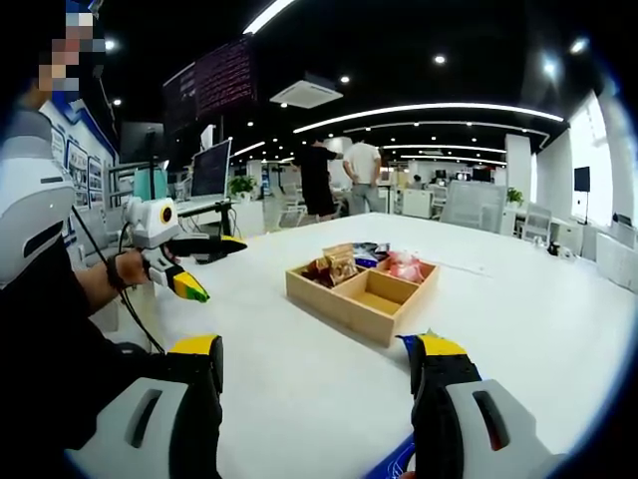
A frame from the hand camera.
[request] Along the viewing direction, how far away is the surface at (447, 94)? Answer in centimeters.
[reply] It's roughly 259 cm from the lens.
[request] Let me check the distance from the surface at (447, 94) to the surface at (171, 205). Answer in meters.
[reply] My estimate is 4.42 m.
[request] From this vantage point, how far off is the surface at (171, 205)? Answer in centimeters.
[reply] 26 cm.
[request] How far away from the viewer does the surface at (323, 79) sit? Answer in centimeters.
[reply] 253 cm, roughly.
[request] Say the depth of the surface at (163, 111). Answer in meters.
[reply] Looks like 0.71 m.
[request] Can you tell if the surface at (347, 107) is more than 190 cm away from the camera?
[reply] Yes.
